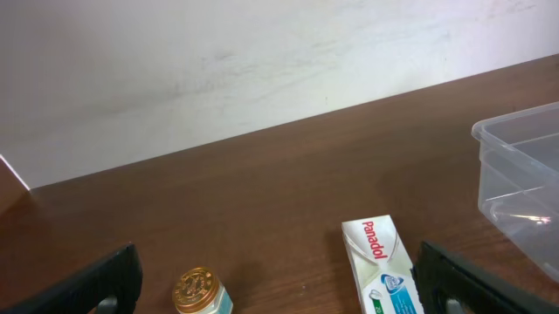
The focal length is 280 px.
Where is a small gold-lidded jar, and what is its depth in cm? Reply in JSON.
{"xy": [201, 296], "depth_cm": 23.1}
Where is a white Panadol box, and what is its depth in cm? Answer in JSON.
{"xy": [379, 258], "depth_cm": 25.1}
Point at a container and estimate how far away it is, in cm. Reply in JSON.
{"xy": [517, 136], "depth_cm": 27.8}
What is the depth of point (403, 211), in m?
0.331
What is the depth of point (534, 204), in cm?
22.5
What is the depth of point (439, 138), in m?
0.444
